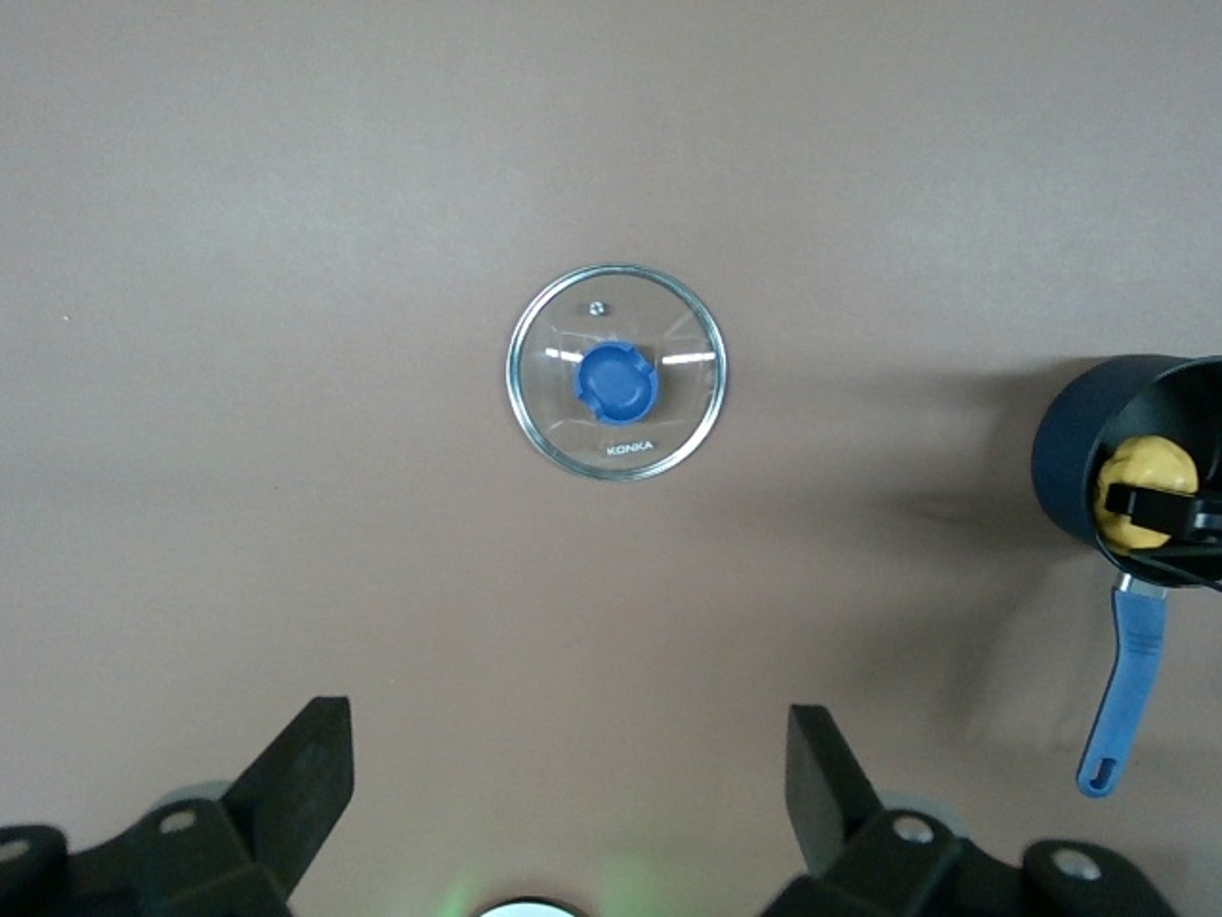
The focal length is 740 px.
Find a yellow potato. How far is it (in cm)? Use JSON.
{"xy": [1152, 463], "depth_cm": 51.5}
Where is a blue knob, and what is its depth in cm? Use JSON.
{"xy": [617, 381], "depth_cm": 53.2}
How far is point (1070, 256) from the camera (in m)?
0.570
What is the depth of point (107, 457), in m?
0.608
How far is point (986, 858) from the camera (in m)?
0.107
